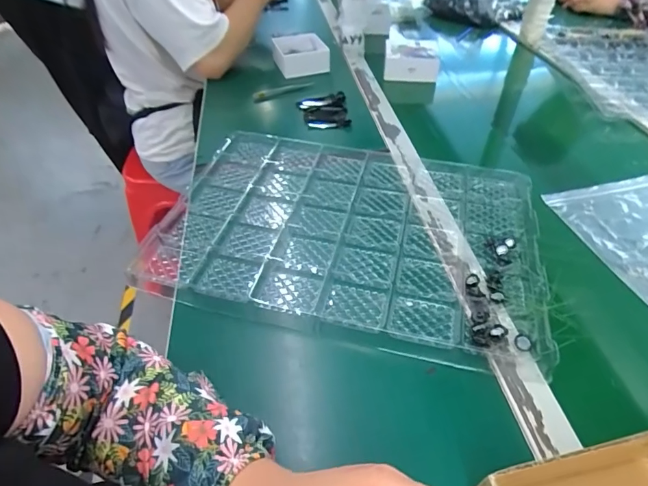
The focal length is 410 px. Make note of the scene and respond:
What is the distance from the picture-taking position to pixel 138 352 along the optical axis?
0.32 metres

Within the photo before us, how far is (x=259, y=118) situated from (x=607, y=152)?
121.9 cm

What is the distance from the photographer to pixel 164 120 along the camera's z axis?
1046 millimetres

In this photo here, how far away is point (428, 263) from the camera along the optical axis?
473 millimetres

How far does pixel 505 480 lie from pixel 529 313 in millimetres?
161

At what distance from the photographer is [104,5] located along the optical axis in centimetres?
81.4

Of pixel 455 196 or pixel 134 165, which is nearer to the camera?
pixel 455 196

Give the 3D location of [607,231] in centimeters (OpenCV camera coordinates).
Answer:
(36.5, -1.5, 52.3)

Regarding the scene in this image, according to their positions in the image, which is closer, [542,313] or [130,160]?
[542,313]

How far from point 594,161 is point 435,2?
0.77 m

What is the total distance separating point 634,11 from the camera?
1203 mm

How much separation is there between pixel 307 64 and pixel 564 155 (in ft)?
3.37

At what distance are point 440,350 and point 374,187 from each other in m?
0.27

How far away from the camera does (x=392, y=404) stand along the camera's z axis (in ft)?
1.19

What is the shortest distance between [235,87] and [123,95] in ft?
1.12

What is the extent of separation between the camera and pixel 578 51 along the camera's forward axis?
1.01m

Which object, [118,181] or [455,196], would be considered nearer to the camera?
[455,196]

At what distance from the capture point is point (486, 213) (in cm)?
54.1

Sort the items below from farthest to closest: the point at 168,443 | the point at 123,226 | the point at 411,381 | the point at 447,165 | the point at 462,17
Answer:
1. the point at 123,226
2. the point at 462,17
3. the point at 447,165
4. the point at 411,381
5. the point at 168,443

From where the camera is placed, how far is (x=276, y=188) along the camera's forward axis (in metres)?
0.58

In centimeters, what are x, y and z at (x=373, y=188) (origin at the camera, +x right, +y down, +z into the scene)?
(7.0, -7.7, 57.7)

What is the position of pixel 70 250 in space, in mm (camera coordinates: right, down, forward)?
(-1181, 37, 1895)

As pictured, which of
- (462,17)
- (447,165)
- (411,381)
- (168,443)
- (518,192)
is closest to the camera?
(168,443)
